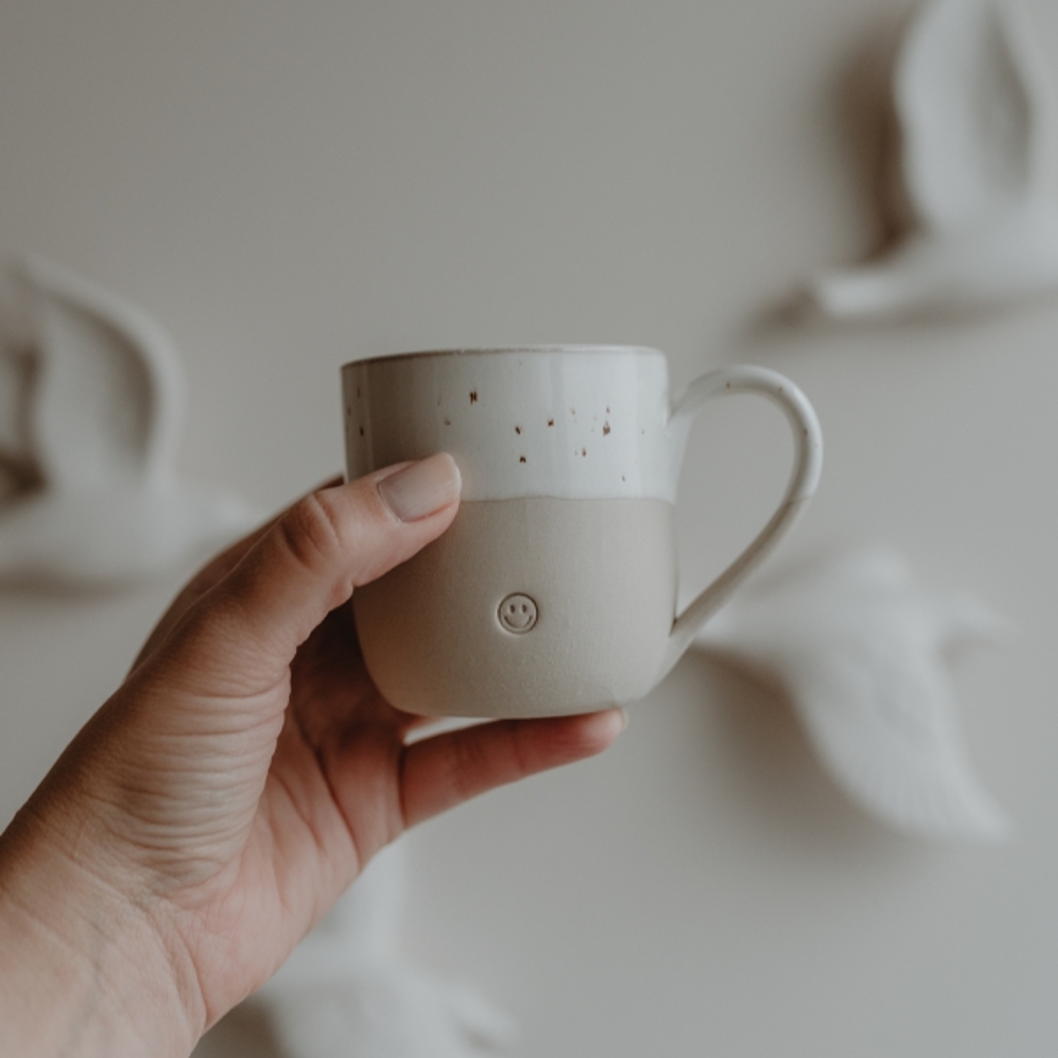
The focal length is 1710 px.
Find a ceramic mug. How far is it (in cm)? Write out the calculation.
Pixel: (543, 522)
Edge pixels: (378, 685), (759, 367)
Span in pixels = √((759 − 378)² + (685 − 367)²) = 496 px
True span ≈ 12.9 cm
Distance from the camera = focal length × true span / span in pixels = 1710 × 12.9 / 496 = 44.5 cm
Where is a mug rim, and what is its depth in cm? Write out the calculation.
Pixel: (508, 348)
Edge pixels: (342, 365), (660, 351)
Span in pixels = √((660 − 342)² + (365 − 351)²) = 318 px
True span ≈ 8.1 cm
Distance from the camera = focal length × true span / span in pixels = 1710 × 8.1 / 318 = 43.6 cm
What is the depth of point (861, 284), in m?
0.58
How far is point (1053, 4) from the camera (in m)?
0.58
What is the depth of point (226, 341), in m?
0.61
